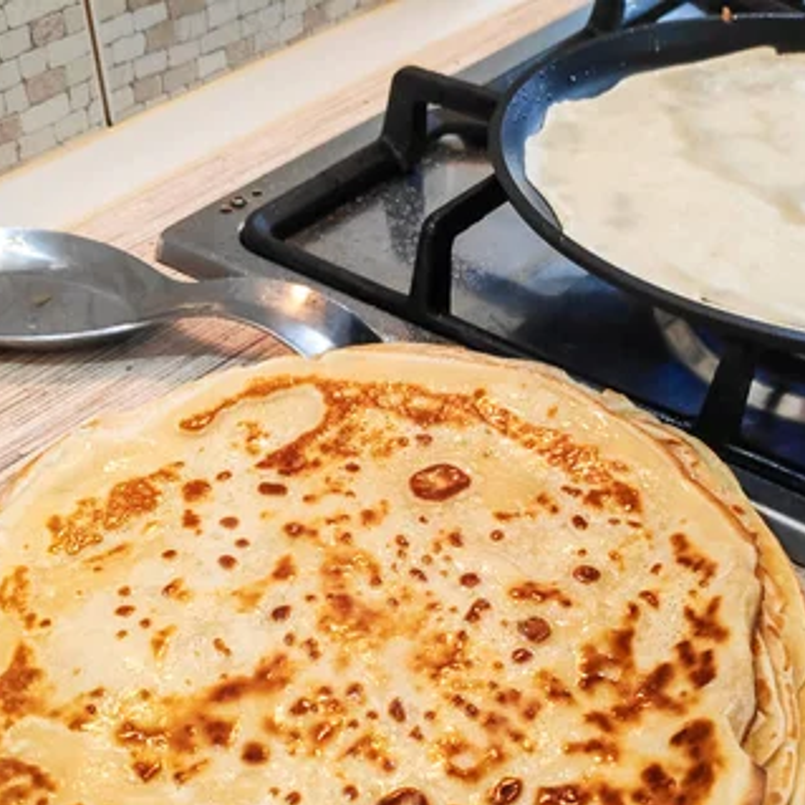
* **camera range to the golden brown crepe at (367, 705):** 461 mm.
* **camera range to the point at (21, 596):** 477 mm.
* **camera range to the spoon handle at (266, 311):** 585 mm.
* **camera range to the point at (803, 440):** 558 mm.
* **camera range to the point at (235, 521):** 501 mm.
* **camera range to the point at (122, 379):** 598 mm.
